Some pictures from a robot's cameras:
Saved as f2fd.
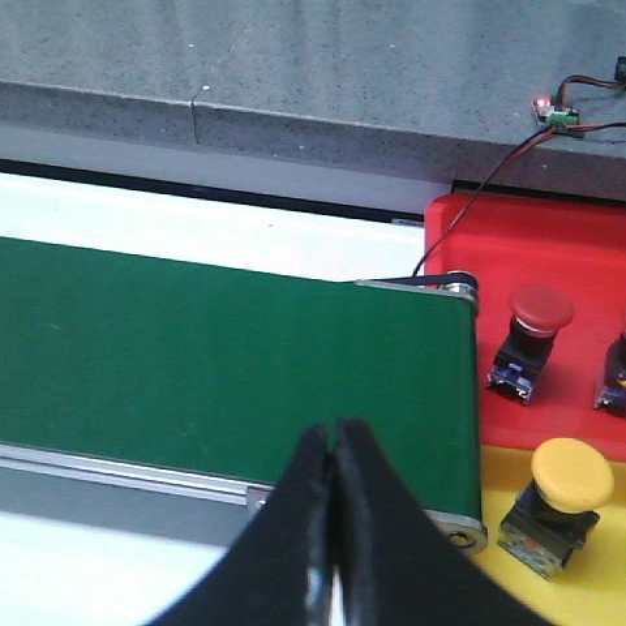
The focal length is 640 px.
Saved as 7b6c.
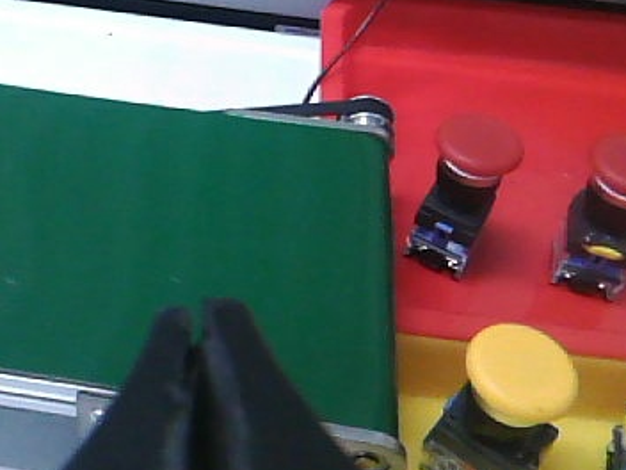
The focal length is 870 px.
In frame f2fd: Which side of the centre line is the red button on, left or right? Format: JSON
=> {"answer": "right"}
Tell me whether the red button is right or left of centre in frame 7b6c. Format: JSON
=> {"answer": "right"}
